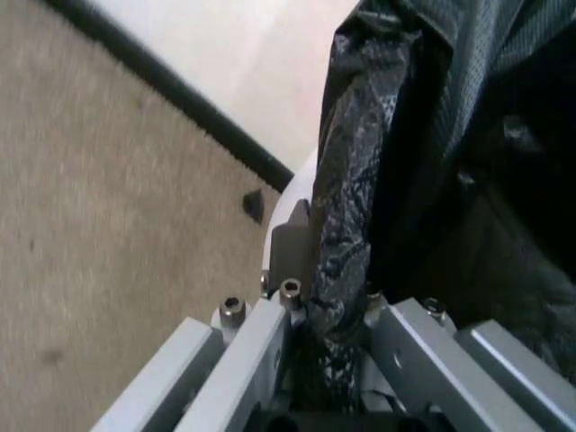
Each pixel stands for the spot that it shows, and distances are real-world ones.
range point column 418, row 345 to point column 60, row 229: 42.6 cm
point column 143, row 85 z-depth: 45.2 cm
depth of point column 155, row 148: 44.9 cm
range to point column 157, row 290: 40.5 cm
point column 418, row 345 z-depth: 7.2 cm
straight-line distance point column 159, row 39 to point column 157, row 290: 25.9 cm
